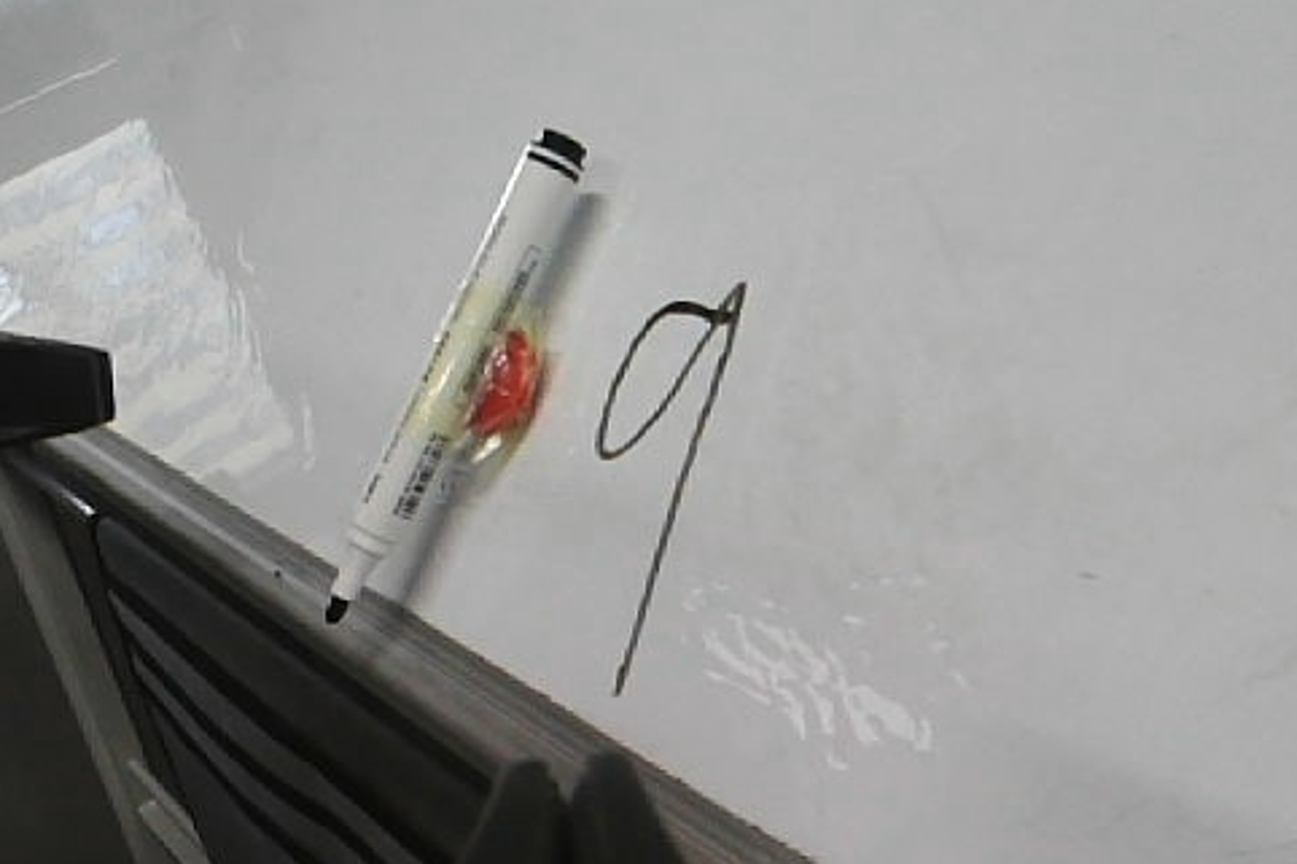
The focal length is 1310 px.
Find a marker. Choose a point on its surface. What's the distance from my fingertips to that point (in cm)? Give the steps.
Where the fingertips would meet: pixel (569, 854), depth ≈ 11.7 cm
Marker: pixel (536, 203), depth ≈ 33.5 cm
Forward = object depth - fingertip depth = 33.5 - 11.7 = 21.8 cm
Right of the fingertips ≈ -0.7 cm
Down from the fingertips ≈ -10.6 cm
Straight-line distance = sqrt(forward^2 + right^2 + down^2) = sqrt(21.8^2 + (-0.7)^2 + (-10.6)^2) = 24.3 cm
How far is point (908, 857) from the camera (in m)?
0.241
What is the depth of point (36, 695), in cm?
121.3
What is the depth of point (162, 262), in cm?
53.4
